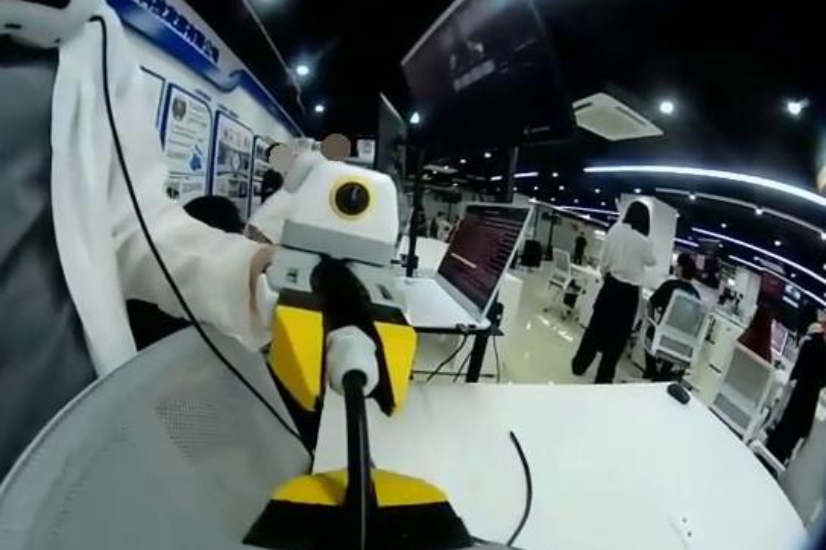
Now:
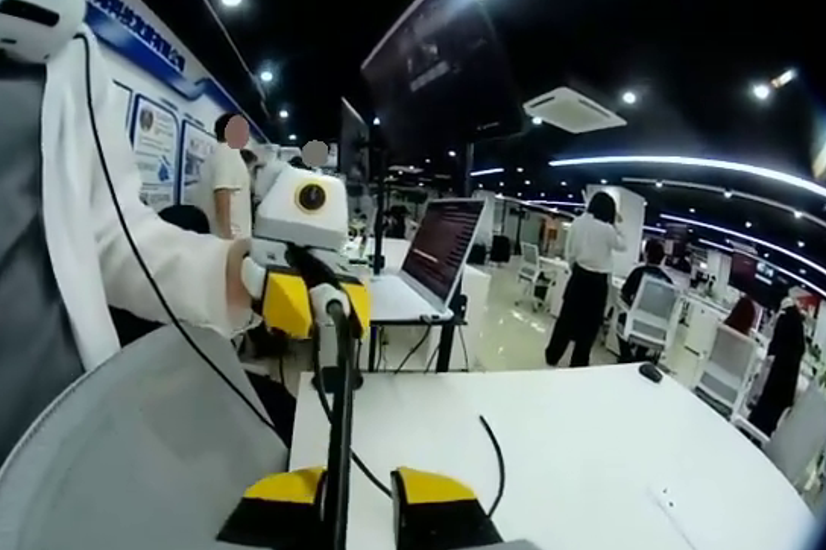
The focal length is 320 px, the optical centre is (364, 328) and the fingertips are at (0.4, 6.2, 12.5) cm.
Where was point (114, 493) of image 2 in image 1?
[126, 503]
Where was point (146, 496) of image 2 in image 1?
[160, 505]
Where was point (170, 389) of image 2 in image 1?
[190, 395]
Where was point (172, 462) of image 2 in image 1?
[190, 470]
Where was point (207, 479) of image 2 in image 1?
[227, 486]
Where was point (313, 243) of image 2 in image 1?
[352, 256]
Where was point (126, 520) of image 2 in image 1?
[139, 530]
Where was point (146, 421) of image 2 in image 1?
[164, 427]
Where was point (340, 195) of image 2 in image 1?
[389, 197]
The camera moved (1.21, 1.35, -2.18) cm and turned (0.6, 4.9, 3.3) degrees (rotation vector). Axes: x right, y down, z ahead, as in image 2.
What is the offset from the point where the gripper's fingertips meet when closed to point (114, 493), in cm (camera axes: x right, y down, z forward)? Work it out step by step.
Match in image 1: (126, 503)
Lens distortion: too large to triangulate
Depth ≈ 16.2 cm
Right of the camera ≈ -19.0 cm
Down from the camera ≈ 12.5 cm
Offset = (right, down, depth) − fingertips = (-19.0, 12.5, 16.2) − (0.4, 6.2, 12.5) = (-19.4, 6.3, 3.7) cm
Between the fingers? no
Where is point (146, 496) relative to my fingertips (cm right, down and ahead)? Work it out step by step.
Match in image 1: (160, 505)
Lens distortion: too large to triangulate
Depth ≈ 19.1 cm
Right of the camera ≈ -18.0 cm
Down from the camera ≈ 13.8 cm
Offset = (right, down, depth) − fingertips = (-18.0, 13.8, 19.1) − (0.4, 6.2, 12.5) = (-18.4, 7.6, 6.6) cm
Between the fingers? no
